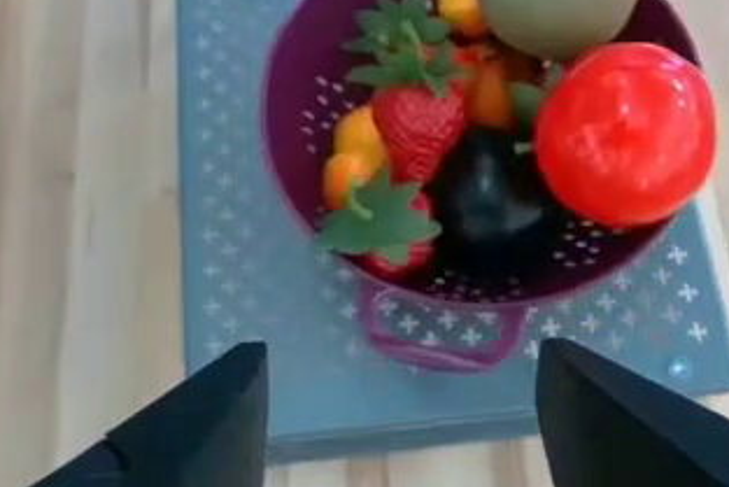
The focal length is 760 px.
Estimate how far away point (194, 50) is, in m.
0.355
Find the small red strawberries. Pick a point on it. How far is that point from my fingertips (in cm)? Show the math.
Where the fingertips would meet: at (422, 380), depth ≈ 10.9 cm
Small red strawberries: at (415, 131), depth ≈ 23.9 cm
Forward = object depth - fingertip depth = 23.9 - 10.9 = 13.0 cm
Right of the fingertips ≈ 1.1 cm
Down from the fingertips ≈ -5.6 cm
Straight-line distance = √(forward² + right² + down²) = √(13.0² + 1.1² + (-5.6)²) = 14.2 cm
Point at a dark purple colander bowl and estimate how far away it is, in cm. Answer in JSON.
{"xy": [306, 80], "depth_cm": 29.0}
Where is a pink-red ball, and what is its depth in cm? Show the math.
Location: (625, 133)
Edges: (625, 43), (625, 227)
Size in the image = 227 - 43 = 184 px
True size ≈ 5.4 cm
Distance from the camera = focal length · true size / size in the image = 760 · 5.4 / 184 = 22.3 cm
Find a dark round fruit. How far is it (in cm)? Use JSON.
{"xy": [492, 203], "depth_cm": 25.2}
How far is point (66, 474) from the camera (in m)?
0.068
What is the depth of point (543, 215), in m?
0.251
